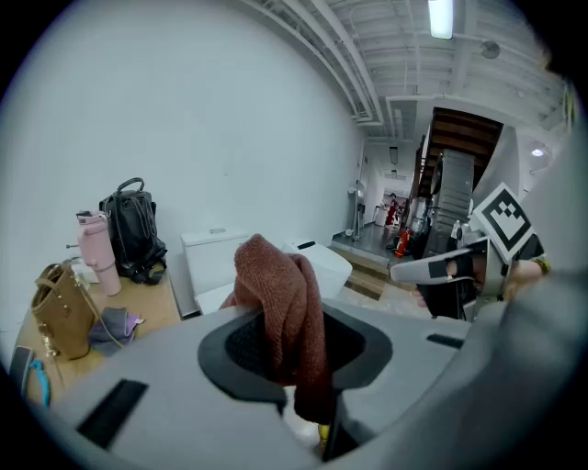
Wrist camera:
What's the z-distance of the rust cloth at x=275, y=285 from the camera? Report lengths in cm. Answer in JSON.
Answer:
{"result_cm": 7.7}
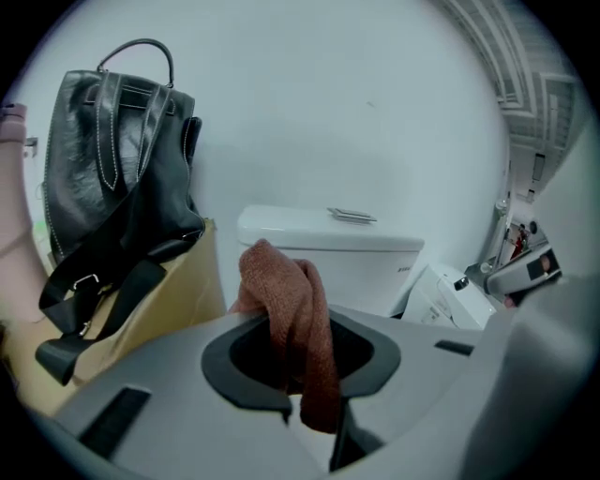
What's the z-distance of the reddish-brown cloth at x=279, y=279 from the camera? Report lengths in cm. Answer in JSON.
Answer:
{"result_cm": 8.1}
